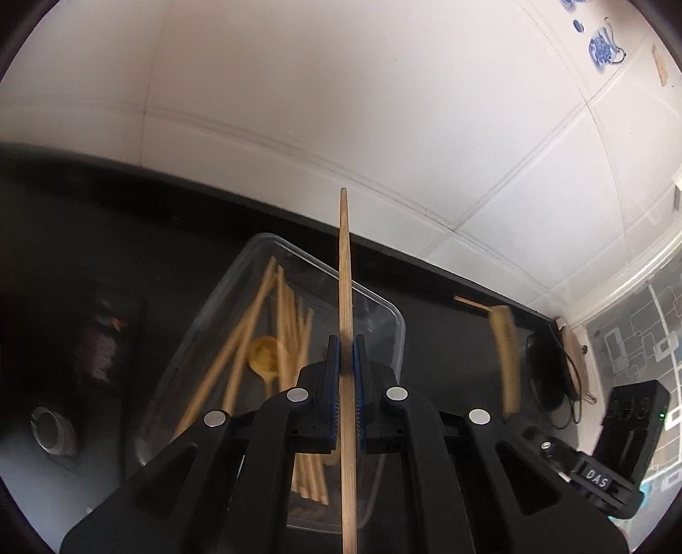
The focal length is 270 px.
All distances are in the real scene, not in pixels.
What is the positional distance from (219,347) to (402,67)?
0.326 meters

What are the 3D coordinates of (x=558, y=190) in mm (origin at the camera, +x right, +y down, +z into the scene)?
(337, -138, 293)

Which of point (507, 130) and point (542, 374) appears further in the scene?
point (542, 374)

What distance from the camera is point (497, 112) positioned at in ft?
0.712

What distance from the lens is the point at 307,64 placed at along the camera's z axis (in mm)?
191

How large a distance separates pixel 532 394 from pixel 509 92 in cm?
67.3

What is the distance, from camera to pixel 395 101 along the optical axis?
22.5 centimetres

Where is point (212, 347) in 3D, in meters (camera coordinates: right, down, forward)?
(-0.125, 0.067, 0.230)

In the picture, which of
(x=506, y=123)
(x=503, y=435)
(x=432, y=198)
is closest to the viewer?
(x=503, y=435)

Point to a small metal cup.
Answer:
[53, 431]

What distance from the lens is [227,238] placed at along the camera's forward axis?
1.057 feet

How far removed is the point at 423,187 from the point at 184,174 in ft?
1.016

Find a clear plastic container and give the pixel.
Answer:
(385, 306)

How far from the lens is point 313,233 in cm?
36.1

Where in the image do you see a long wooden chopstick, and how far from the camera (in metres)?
[345, 274], 0.146 metres

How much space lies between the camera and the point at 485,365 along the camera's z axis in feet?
1.509

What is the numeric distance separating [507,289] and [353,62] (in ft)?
1.824

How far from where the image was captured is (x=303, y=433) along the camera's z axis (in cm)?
6.6

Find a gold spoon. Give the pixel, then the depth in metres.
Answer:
[264, 356], 0.253 metres

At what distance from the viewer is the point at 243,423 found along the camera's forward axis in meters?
0.070
